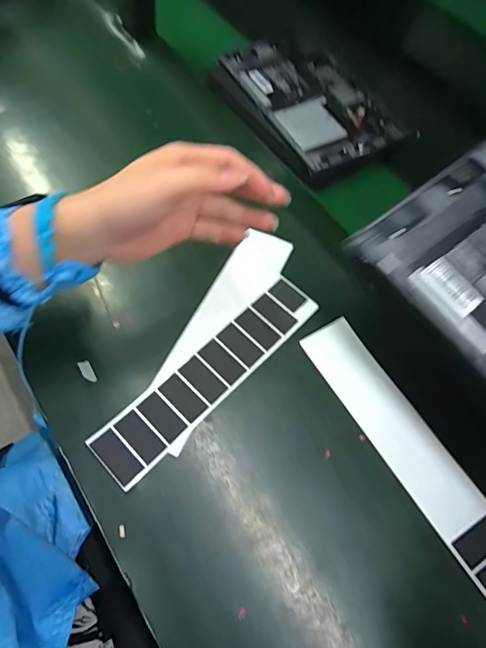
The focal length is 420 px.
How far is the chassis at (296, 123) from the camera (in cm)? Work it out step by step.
Endpoints: (246, 46), (359, 166)
Physical size ≈ 23.1 cm
Size in the image = √((359 − 246)² + (166 − 46)²) = 165 px
Distance = focal length × physical size / size in the image = 420 × 23.1 / 165 = 58.8 cm
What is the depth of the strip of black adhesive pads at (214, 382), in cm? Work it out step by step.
Endpoints: (105, 468), (306, 296)
Physical size ≈ 26.5 cm
Size in the image = √((306 − 105)² + (468 − 296)²) = 265 px
Distance = focal length × physical size / size in the image = 420 × 26.5 / 265 = 42.0 cm
